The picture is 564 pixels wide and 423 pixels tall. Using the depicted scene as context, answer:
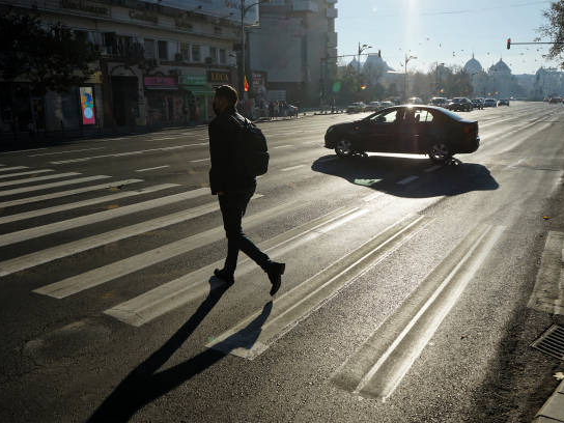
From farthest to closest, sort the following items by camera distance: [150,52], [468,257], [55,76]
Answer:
1. [150,52]
2. [55,76]
3. [468,257]

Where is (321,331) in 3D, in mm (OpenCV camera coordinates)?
(335, 1005, 4123)

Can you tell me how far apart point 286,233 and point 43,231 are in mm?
3531

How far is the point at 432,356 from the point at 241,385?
1477mm

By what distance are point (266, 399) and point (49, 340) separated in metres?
1.95

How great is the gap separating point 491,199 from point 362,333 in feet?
20.4

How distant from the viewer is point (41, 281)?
5.22m

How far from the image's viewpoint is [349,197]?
950 centimetres

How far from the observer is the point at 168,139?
23.7 metres

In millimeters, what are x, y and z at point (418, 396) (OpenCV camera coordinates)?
(896, 1216, 3228)

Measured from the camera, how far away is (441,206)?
872 cm

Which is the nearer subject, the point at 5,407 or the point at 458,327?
the point at 5,407

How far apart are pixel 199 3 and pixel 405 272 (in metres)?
47.6

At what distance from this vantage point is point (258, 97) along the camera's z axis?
59.3m

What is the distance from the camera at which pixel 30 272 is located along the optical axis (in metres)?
5.49

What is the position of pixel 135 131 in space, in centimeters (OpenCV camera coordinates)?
(-991, -543, 3312)

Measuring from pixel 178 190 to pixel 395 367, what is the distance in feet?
24.1

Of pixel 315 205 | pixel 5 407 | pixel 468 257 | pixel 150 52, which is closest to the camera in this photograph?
pixel 5 407

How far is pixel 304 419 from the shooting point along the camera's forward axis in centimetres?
300

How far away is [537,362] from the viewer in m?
3.68

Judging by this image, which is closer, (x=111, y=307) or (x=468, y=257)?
(x=111, y=307)

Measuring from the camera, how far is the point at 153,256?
5.99 meters
